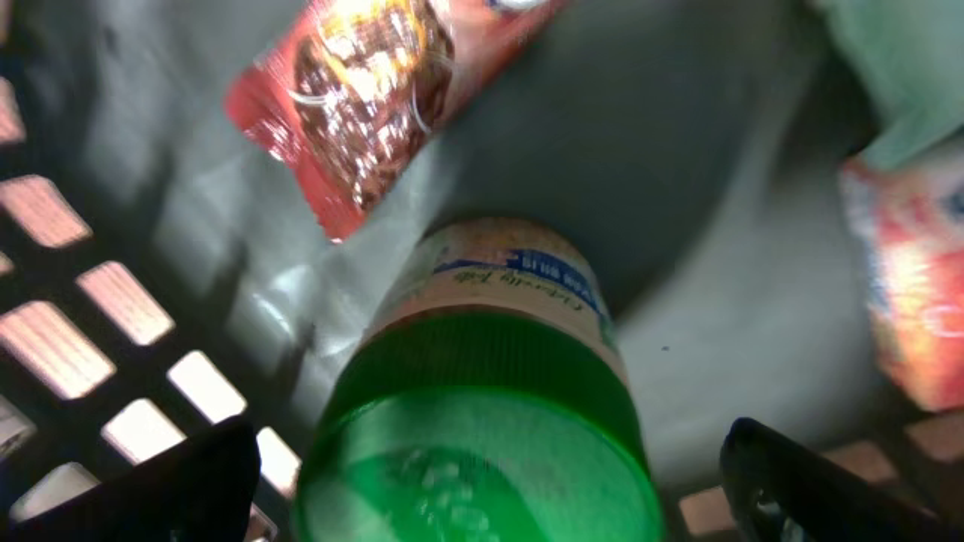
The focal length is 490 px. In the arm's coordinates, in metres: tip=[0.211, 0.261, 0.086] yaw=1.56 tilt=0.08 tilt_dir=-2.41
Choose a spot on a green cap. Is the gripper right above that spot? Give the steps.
Green cap: at (482, 443)
Spot straight below the gripper: (481, 444)
Error right in the image ≈ 0.001 m
Error up in the image ≈ 0.014 m
Image right, in the arm's axes = (cos(yaw), sin(yaw)) = (cos(1.56), sin(1.56)) = (0.011, 1.000)
Image up, in the arm's axes = (-sin(yaw), cos(yaw)) = (-1.000, 0.011)
Move = error right × image right + error up × image up = 0.001 × (0.011, 1.000) + 0.014 × (-1.000, 0.011) = (-0.014, 0.001) m
Goal = tip + move = (0.211, 0.261) + (-0.014, 0.001) = (0.197, 0.262) m
Distance to move = √((-0.014)² + 0.001²) = 0.014 m
Lined up (within 0.02 m)? 0.014 < 0.02, so yes
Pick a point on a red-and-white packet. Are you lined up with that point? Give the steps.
Red-and-white packet: at (912, 286)
Spot straight below the gripper: (481, 444)
Error right in the image ≈ 0.108 m
Error up in the image ≈ 0.017 m
Image right, in the arm's axes = (cos(yaw), sin(yaw)) = (cos(1.56), sin(1.56)) = (0.011, 1.000)
Image up, in the arm's axes = (-sin(yaw), cos(yaw)) = (-1.000, 0.011)
Move = error right × image right + error up × image up = 0.108 × (0.011, 1.000) + 0.017 × (-1.000, 0.011) = (-0.016, 0.108) m
Goal = tip + move = (0.211, 0.261) + (-0.016, 0.108) = (0.195, 0.369) m
Distance to move = √((-0.016)² + 0.108²) = 0.109 m
Lined up (within 0.02 m)? 0.109 ≥ 0.02, so no
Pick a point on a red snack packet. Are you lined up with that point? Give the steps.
Red snack packet: at (369, 91)
Spot straight below the gripper: (481, 444)
Error right in the image ≈ -0.032 m
Error up in the image ≈ 0.062 m
Image right, in the arm's axes = (cos(yaw), sin(yaw)) = (cos(1.56), sin(1.56)) = (0.011, 1.000)
Image up, in the arm's axes = (-sin(yaw), cos(yaw)) = (-1.000, 0.011)
Move = error right × image right + error up × image up = -0.032 × (0.011, 1.000) + 0.062 × (-1.000, 0.011) = (-0.062, -0.031) m
Goal = tip + move = (0.211, 0.261) + (-0.062, -0.031) = (0.149, 0.230) m
Distance to move = √((-0.062)² + (-0.031)²) = 0.069 m
Lined up (within 0.02 m)? 0.069 ≥ 0.02, so no
